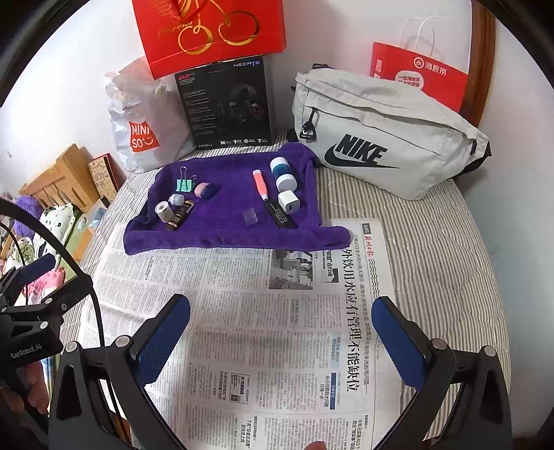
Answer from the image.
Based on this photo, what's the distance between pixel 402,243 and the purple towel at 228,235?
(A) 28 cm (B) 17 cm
A
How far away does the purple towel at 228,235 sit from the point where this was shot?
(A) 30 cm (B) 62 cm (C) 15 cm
A
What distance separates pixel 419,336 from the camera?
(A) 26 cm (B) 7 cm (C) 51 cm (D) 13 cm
B
